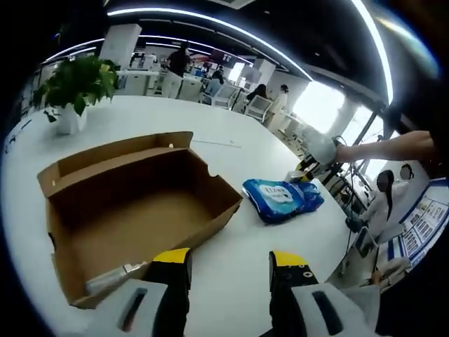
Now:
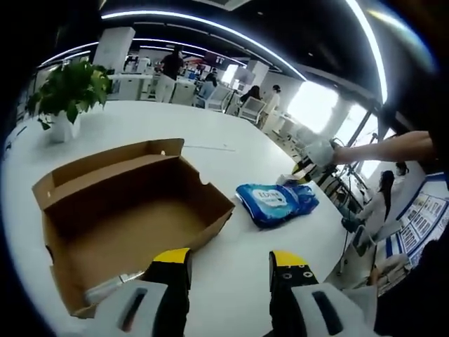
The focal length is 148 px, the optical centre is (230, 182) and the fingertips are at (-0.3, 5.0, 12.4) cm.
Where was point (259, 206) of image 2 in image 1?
[265, 201]
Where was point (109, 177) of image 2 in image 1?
[116, 166]
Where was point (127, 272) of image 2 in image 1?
[130, 263]
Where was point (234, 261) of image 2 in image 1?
[240, 254]
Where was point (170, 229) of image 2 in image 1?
[176, 220]
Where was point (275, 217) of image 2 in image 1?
[281, 213]
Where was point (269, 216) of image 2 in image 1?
[275, 211]
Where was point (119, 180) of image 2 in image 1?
[127, 170]
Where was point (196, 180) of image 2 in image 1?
[204, 172]
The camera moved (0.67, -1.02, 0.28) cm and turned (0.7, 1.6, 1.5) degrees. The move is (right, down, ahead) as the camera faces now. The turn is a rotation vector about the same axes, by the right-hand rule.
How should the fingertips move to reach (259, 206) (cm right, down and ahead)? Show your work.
Same point in image 1: (265, 201)
Lens distortion: small
Corrected for the turn = (265, 201) rotated by (-0.7, -1.6, -1.5) degrees = (261, 202)
Disparity in y = 202 - 206 = -4 px, too small to triangulate
Estimated depth ≈ 32.0 cm
Right of the camera = (x - centre x) × depth / focal length = (259 - 230) × 32.0 / 148 = 6.3 cm
Down from the camera = (y - centre y) × depth / focal length = (206 - 182) × 32.0 / 148 = 5.2 cm
From the fingertips = (right, down, depth) - fingertips = (6.3, 5.2, 32.0) - (-0.3, 5.0, 12.4) = (6.6, 0.2, 19.6) cm
Between the fingers? no
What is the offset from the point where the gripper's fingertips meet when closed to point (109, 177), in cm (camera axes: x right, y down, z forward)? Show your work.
Same point in image 1: (116, 166)
Lens distortion: too large to triangulate
Estimated depth ≈ 17.1 cm
Right of the camera ≈ -18.8 cm
Down from the camera ≈ -0.8 cm
From the fingertips = (right, down, depth) - fingertips = (-18.8, -0.8, 17.1) - (-0.3, 5.0, 12.4) = (-18.5, -5.8, 4.7) cm
Between the fingers? no
